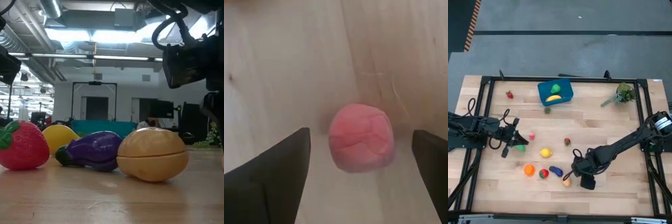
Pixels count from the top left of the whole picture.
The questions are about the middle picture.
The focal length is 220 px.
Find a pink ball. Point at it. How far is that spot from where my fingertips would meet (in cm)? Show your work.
Where the fingertips would meet: at (366, 141), depth ~ 10.9 cm
Pink ball: at (360, 138), depth ~ 8.6 cm
Forward = object depth - fingertip depth = 8.6 - 10.9 = -2.3 cm
Right of the fingertips ~ -0.5 cm
Down from the fingertips ~ -0.5 cm
Distance = sqrt(forward**2 + right**2 + down**2) = sqrt((-2.3)**2 + (-0.5)**2 + (-0.5)**2) = 2.4 cm
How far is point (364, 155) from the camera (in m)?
0.087
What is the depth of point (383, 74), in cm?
9.3
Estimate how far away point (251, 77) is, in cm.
10.2
